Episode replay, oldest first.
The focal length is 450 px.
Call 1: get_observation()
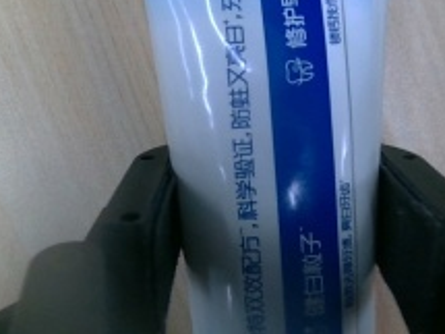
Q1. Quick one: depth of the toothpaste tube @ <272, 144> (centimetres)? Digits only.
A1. 6.9

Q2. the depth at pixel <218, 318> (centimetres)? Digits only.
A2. 7.7

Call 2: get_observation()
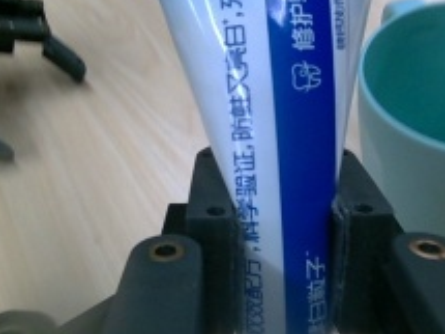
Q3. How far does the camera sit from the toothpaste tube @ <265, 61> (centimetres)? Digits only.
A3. 7.7

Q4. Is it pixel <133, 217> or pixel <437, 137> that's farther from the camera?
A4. pixel <133, 217>

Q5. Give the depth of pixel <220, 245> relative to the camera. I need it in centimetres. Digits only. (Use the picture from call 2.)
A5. 7.9

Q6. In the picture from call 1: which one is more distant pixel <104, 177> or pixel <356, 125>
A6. pixel <104, 177>

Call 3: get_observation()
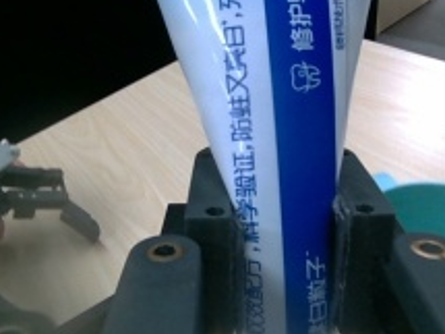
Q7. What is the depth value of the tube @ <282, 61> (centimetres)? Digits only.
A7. 7.7

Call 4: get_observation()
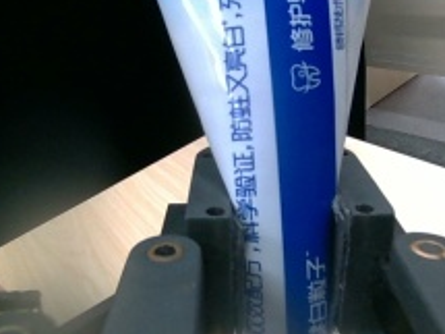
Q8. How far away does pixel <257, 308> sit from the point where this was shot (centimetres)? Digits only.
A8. 8.6

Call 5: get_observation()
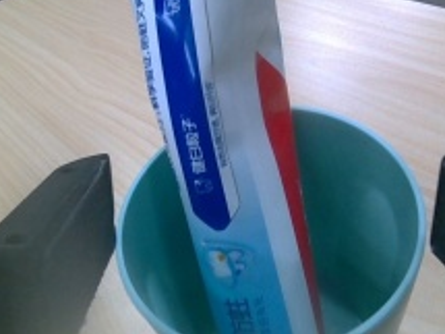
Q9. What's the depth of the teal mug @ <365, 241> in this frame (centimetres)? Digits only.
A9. 16.4

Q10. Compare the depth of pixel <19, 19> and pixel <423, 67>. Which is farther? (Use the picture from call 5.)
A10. pixel <19, 19>

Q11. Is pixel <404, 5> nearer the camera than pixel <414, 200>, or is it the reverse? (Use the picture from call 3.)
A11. pixel <414, 200>

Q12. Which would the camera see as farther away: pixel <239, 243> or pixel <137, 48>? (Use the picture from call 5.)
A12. pixel <137, 48>

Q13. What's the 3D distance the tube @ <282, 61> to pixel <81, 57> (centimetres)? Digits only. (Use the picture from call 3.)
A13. 113.6

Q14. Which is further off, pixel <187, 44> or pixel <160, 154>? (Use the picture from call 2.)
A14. pixel <160, 154>

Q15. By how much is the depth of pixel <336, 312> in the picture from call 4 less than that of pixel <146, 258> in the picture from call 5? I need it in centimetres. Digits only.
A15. 6.1

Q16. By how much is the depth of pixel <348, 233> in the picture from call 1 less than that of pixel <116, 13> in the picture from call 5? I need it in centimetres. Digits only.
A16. 38.6

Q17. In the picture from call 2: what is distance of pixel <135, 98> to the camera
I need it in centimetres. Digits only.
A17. 35.1

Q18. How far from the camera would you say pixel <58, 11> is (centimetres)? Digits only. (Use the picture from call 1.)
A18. 10.0

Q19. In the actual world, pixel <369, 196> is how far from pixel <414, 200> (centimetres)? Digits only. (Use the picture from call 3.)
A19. 16.4

